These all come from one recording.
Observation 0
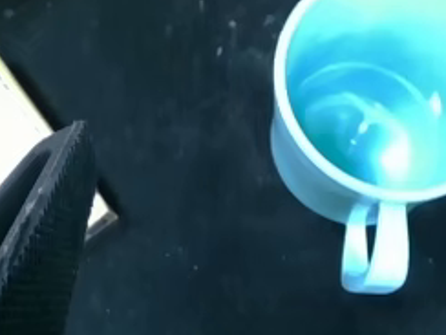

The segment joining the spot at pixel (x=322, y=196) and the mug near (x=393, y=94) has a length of 0.07m.
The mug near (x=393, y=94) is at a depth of 0.25m.
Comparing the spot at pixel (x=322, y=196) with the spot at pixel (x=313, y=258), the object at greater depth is the spot at pixel (x=313, y=258).
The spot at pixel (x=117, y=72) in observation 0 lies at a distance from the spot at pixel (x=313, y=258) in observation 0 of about 0.13m.
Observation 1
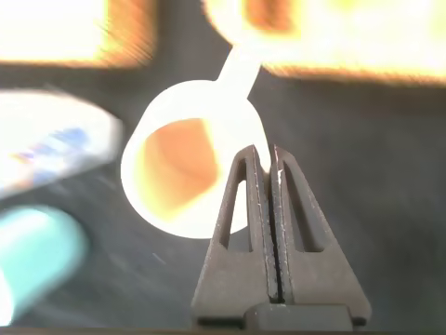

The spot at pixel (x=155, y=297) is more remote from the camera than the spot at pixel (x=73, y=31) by 0.06m.
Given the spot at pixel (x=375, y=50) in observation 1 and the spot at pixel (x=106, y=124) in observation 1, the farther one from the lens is the spot at pixel (x=106, y=124) in observation 1.
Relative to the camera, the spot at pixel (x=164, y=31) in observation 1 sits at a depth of 0.24m.
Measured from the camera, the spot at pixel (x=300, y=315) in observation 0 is 0.25m away.
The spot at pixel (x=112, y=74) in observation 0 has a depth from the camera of 0.28m.
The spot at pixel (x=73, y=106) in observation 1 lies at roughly 0.28m from the camera.
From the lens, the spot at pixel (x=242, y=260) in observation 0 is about 0.26m away.
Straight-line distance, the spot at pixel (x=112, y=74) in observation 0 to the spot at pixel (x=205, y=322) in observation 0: 0.12m.
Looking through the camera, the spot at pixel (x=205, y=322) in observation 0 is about 0.26m away.
